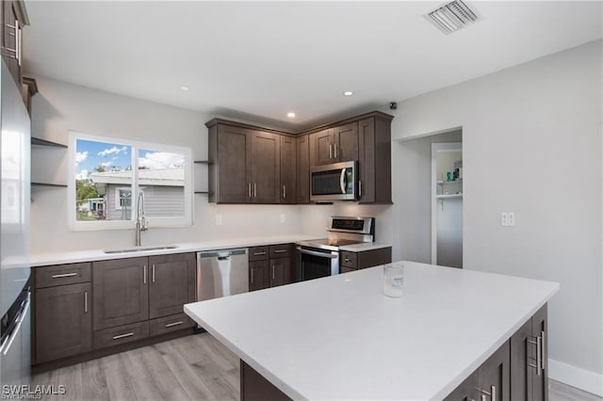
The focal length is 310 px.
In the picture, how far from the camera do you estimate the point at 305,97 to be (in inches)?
131

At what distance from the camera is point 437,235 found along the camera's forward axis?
13.4 feet

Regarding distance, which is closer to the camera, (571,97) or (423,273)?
(423,273)

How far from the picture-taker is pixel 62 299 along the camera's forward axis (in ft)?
8.03

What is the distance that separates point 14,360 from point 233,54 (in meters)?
2.21

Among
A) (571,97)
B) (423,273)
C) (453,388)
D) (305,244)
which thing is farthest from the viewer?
(305,244)

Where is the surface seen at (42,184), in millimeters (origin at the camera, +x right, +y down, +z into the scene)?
(-2262, -136, 2705)

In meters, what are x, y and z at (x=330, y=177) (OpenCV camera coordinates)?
(0.35, -0.28, 3.79)

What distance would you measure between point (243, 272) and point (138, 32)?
94.3 inches

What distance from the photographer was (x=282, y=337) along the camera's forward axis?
39.4 inches

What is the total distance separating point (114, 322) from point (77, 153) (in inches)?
65.5

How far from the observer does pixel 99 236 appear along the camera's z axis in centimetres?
310

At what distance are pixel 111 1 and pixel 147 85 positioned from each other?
49.8 inches

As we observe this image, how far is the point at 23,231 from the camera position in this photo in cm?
148

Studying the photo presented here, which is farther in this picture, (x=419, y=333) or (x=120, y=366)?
(x=120, y=366)

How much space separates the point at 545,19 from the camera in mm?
1968

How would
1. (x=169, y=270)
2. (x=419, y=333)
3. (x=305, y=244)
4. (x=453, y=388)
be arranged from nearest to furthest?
(x=453, y=388), (x=419, y=333), (x=169, y=270), (x=305, y=244)

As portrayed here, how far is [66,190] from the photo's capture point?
294cm

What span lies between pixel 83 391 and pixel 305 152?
328 centimetres

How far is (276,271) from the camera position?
3.72m

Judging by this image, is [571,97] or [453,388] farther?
[571,97]

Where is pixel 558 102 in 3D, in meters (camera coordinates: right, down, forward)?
(1.98, -0.76, 2.39)

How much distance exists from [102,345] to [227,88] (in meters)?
2.58
